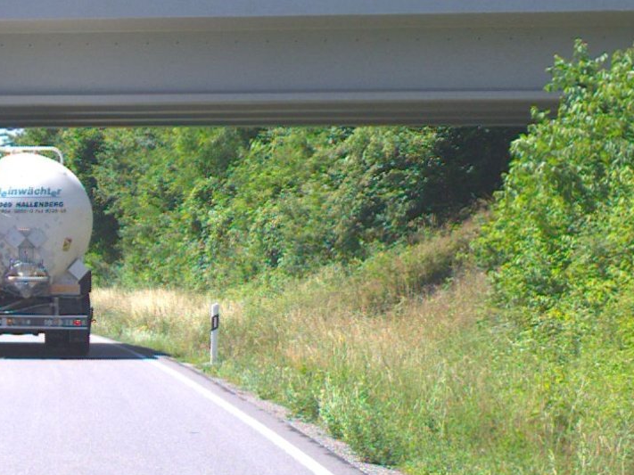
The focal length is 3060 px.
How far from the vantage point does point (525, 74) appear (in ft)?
196

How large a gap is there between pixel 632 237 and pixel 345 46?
17308mm

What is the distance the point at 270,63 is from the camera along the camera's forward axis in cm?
6064

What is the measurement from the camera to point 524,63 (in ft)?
196

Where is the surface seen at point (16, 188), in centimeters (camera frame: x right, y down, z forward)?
(-545, -90, 5524)

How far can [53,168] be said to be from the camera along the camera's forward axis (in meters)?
55.3

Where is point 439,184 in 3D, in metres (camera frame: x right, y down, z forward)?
(2.88, -1.24, 72.64)

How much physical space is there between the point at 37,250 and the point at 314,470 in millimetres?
32115

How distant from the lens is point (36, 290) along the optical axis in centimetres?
5792

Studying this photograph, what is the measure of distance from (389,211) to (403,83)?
48.6ft

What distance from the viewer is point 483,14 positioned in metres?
59.5

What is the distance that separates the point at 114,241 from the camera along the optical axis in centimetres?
5604

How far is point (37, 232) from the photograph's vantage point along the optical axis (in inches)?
2168

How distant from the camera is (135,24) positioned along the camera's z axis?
6089cm

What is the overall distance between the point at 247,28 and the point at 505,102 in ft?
18.1

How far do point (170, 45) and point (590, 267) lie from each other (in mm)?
17987

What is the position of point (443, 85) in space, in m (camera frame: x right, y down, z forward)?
(2.47, -2.96, 59.93)
